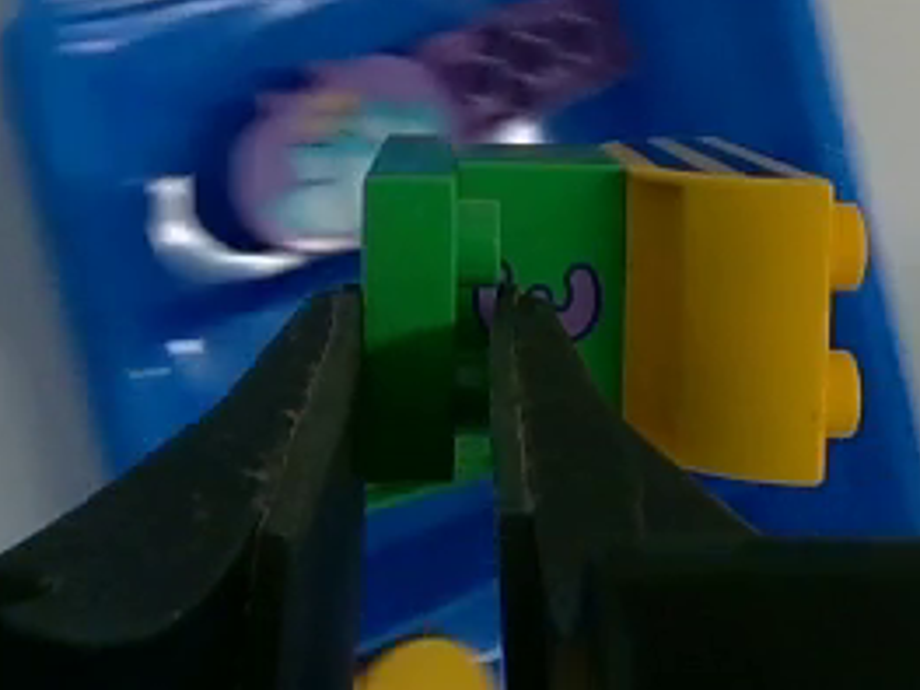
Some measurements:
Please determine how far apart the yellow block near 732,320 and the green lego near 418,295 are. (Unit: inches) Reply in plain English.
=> As the crow flies, the yellow block near 732,320 to the green lego near 418,295 is 1.3 inches.
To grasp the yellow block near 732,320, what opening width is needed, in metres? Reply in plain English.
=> The estimated width of the yellow block near 732,320 is 0.023 metres.
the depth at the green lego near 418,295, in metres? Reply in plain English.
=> The distance from the camera to the green lego near 418,295 is 0.138 metres.
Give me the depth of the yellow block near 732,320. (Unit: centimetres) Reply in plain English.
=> The yellow block near 732,320 has a depth from the camera of 14.4 centimetres.
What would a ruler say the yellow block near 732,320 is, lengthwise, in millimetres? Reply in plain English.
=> The longest side of the yellow block near 732,320 is approximately 33 millimetres.
